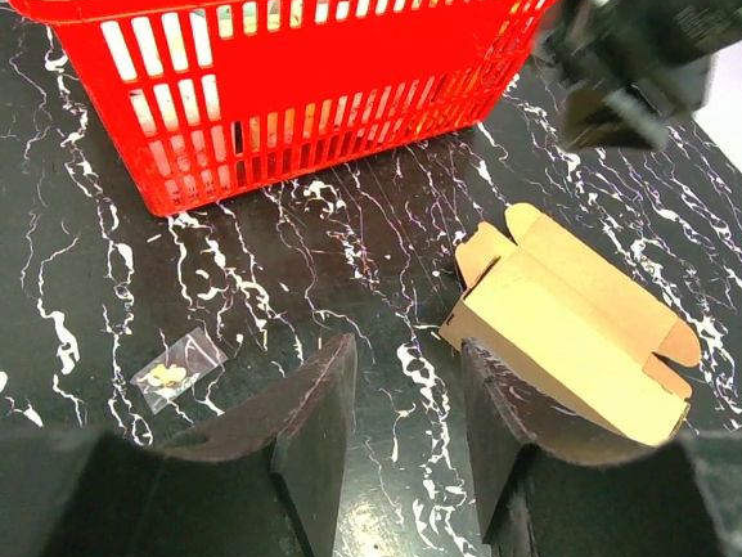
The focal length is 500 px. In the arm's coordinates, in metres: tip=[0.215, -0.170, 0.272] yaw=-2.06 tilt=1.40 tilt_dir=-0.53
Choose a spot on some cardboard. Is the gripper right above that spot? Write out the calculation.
Cardboard: at (567, 320)
Spot straight below the gripper: (323, 482)
Offset right in the picture: about 0.163 m
Offset up in the picture: about 0.107 m
Picture right, in the arm's axes = (cos(yaw), sin(yaw)) = (cos(-2.06), sin(-2.06)) = (-0.470, -0.883)
Picture up, in the arm's axes = (-sin(yaw), cos(yaw)) = (0.883, -0.470)
Move = offset right * picture right + offset up * picture up = 0.163 * (-0.470, -0.883) + 0.107 * (0.883, -0.470) = (0.018, -0.194) m
Target = tip + move = (0.215, -0.170) + (0.018, -0.194) = (0.233, -0.364) m
Length of the move = sqrt(0.018^2 + (-0.194)^2) = 0.195 m
Lined up (within 0.02 m)? 0.195 >= 0.02, so no
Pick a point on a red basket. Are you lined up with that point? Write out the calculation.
Red basket: at (233, 79)
Spot straight below the gripper: (323, 482)
Offset right in the picture: about -0.098 m
Offset up in the picture: about 0.228 m
Picture right, in the arm's axes = (cos(yaw), sin(yaw)) = (cos(-2.06), sin(-2.06)) = (-0.470, -0.883)
Picture up, in the arm's axes = (-sin(yaw), cos(yaw)) = (0.883, -0.470)
Move = offset right * picture right + offset up * picture up = -0.098 * (-0.470, -0.883) + 0.228 * (0.883, -0.470) = (0.247, -0.021) m
Target = tip + move = (0.215, -0.170) + (0.247, -0.021) = (0.462, -0.191) m
Length of the move = sqrt(0.247^2 + (-0.021)^2) = 0.248 m
Lined up (within 0.02 m)? 0.248 >= 0.02, so no
